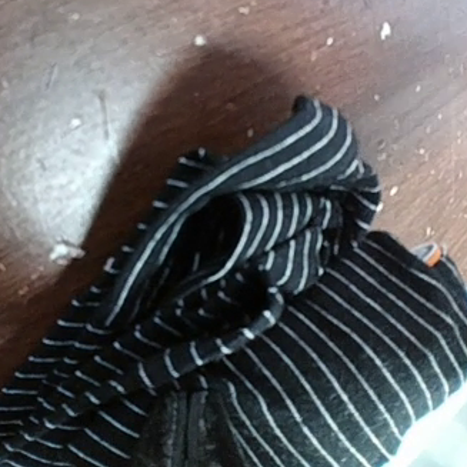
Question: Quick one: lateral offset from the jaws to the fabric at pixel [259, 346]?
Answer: Roughly 1.6 centimetres right for the fabric at pixel [259, 346].

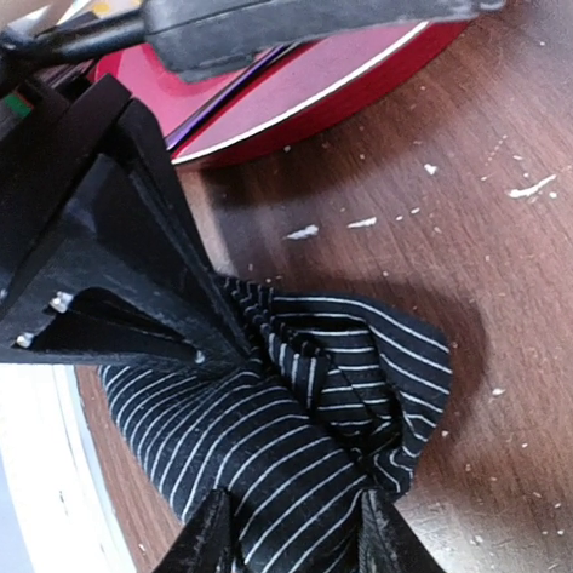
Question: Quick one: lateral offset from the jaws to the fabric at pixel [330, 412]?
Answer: Roughly 1.0 centimetres right for the fabric at pixel [330, 412].

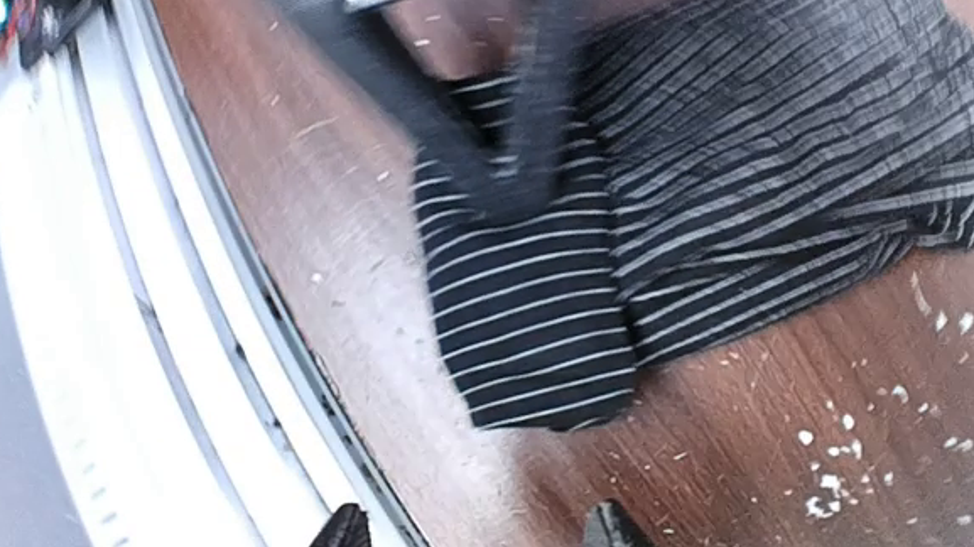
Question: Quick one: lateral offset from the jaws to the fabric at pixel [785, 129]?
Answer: Roughly 7.2 centimetres right for the fabric at pixel [785, 129].

